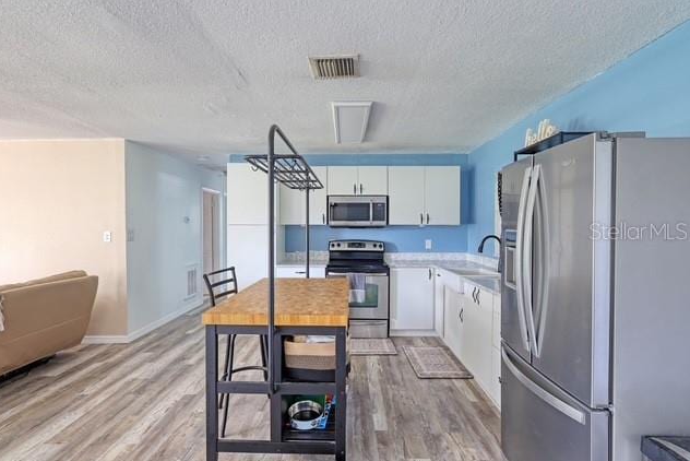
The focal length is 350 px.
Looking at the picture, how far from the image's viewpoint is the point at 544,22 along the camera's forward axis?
1.69m

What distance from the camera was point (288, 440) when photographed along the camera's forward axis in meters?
1.68

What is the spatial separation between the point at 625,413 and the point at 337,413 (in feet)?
3.67

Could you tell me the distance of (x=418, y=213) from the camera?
4522mm

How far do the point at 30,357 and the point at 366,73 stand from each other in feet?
11.8

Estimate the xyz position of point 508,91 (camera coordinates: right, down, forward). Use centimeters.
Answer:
(118, -101, 257)

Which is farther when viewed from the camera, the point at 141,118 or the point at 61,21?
the point at 141,118

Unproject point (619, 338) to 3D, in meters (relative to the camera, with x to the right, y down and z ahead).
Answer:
(0.98, 0.38, 1.26)

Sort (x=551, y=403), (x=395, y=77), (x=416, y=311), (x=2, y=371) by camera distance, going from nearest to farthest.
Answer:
1. (x=551, y=403)
2. (x=395, y=77)
3. (x=2, y=371)
4. (x=416, y=311)

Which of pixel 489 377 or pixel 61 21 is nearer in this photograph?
pixel 61 21

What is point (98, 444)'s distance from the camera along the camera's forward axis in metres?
2.16

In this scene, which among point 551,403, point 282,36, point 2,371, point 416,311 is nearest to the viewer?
point 551,403

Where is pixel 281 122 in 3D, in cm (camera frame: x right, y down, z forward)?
(-61, -102, 335)

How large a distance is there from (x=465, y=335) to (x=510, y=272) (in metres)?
1.55

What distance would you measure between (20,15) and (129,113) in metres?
1.43

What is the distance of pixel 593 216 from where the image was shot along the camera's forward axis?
128 cm

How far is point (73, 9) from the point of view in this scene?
1594 mm

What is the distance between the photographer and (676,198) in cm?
126

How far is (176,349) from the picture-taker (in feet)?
12.5

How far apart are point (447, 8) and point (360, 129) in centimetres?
188

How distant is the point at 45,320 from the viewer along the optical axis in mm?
3042

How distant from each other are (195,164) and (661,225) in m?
5.76

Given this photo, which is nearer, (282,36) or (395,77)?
(282,36)
